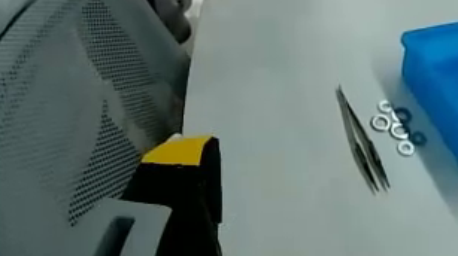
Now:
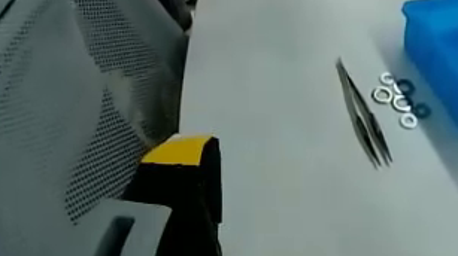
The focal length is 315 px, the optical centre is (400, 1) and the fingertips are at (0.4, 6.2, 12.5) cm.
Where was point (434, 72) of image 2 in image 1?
[431, 100]
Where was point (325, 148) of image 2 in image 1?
[324, 170]
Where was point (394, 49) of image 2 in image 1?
[392, 77]
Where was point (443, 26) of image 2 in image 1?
[440, 55]
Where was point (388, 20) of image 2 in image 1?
[387, 47]
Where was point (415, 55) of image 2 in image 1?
[412, 84]
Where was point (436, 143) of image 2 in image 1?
[432, 170]
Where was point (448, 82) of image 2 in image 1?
[444, 111]
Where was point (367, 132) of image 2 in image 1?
[366, 160]
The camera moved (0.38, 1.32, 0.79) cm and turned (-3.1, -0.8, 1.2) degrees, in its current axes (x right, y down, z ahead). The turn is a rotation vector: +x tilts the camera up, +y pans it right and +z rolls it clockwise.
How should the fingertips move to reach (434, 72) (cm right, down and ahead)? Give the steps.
Same point in image 1: (431, 100)
Lens distortion: too large to triangulate
Depth by eye ≈ 28.1 cm
Right of the camera = (x - centre x) · depth / focal length = (434 - 400) · 28.1 / 315 = 3.0 cm
Down from the camera = (y - centre y) · depth / focal length = (72 - 1) · 28.1 / 315 = 6.3 cm
Offset = (right, down, depth) - fingertips = (3.0, 6.3, 28.1) - (0.4, 6.2, 12.5) = (2.6, 0.1, 15.6) cm
If I closed now, would that point be between the fingertips? no
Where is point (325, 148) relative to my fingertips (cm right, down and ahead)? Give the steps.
Same point in image 1: (324, 170)
Lens distortion: too large to triangulate
Depth by eye ≈ 22.5 cm
Right of the camera ≈ -5.9 cm
Down from the camera ≈ 11.6 cm
Offset = (right, down, depth) - fingertips = (-5.9, 11.6, 22.5) - (0.4, 6.2, 12.5) = (-6.3, 5.4, 10.0) cm
If I closed now, would that point be between the fingertips? no
